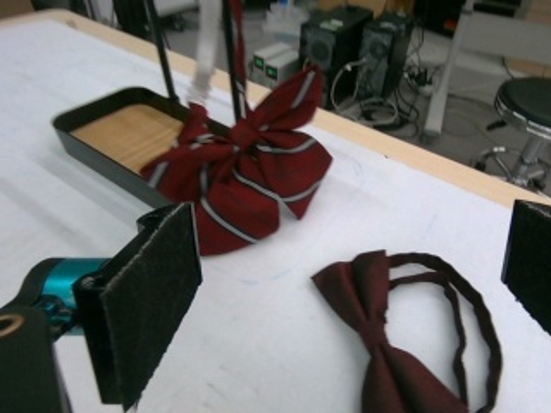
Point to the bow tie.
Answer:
(395,362)

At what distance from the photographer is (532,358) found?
0.222 metres

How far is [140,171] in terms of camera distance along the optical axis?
9.08 inches

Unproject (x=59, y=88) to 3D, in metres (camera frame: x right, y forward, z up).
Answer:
(-0.252, 0.463, 0.139)

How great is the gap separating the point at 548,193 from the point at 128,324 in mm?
1475

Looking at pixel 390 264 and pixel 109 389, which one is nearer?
pixel 109 389

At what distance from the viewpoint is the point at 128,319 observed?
68 mm

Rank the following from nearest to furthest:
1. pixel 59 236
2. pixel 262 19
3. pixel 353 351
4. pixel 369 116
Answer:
pixel 353 351 → pixel 59 236 → pixel 369 116 → pixel 262 19

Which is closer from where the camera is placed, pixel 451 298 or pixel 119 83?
pixel 451 298

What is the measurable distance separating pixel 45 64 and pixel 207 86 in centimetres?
35.9

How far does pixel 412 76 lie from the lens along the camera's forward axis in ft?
6.139

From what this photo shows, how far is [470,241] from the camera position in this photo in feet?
0.958

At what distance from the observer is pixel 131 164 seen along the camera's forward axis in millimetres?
344

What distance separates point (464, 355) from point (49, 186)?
348mm

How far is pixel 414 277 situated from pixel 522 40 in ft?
5.400

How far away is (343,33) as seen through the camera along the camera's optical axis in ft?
4.842

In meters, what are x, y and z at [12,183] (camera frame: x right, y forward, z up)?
(-0.223, 0.339, 0.020)

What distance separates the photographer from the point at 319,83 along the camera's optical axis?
24.1 cm
